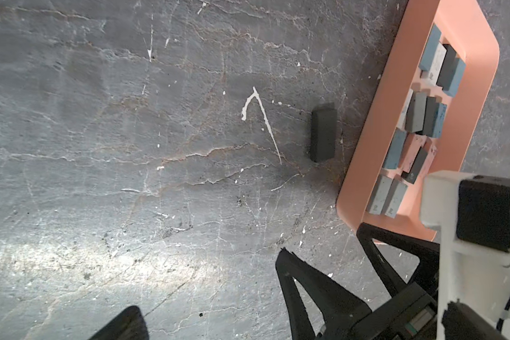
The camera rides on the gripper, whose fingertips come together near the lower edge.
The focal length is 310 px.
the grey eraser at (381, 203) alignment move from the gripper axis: Right: 10.1 centimetres, then down: 12.8 centimetres
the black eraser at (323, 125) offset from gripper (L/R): Right: 2.5 centimetres
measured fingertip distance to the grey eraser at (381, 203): 28.9 centimetres
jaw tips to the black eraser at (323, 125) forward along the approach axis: 19.8 centimetres
